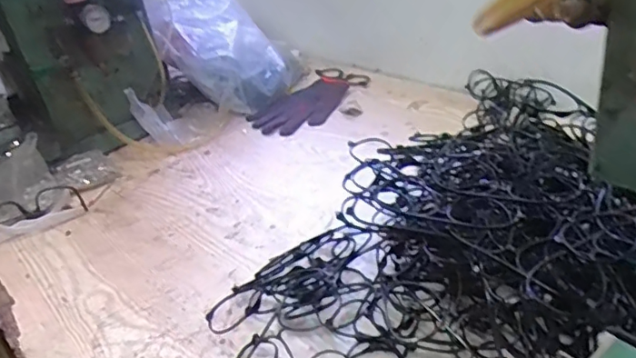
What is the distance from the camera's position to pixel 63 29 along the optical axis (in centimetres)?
81.4

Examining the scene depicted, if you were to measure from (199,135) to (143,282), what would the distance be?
40.4cm

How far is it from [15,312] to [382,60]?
49.30 inches

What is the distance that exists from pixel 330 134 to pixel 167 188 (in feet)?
1.014

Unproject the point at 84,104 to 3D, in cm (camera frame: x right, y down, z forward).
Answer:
(-41.4, -13.3, 95.9)

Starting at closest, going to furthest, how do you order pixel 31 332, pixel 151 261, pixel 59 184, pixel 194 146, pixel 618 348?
pixel 618 348, pixel 31 332, pixel 151 261, pixel 59 184, pixel 194 146

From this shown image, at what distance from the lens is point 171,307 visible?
67.3cm

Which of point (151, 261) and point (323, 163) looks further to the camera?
point (323, 163)

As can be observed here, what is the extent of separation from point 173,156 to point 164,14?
10.86 inches

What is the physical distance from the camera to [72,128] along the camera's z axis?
38.62 inches

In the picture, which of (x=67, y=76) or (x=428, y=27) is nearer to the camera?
(x=67, y=76)

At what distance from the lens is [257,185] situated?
89.9 cm

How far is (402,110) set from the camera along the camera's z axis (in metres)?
1.070

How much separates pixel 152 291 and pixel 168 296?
2.7 cm

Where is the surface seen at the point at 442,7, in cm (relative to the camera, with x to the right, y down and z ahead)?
(36.0, -49.4, 156.3)

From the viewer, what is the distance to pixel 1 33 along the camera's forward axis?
0.842 metres

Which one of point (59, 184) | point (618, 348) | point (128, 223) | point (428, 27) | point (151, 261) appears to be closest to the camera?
point (618, 348)

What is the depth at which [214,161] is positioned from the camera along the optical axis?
994 millimetres

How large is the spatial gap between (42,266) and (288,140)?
0.465m

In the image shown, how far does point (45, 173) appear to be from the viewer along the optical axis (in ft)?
2.969

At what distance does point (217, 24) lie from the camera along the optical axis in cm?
111.3

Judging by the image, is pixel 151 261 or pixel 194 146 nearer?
pixel 151 261

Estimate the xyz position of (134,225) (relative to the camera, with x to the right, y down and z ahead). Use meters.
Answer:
(-0.278, 0.071, 0.824)
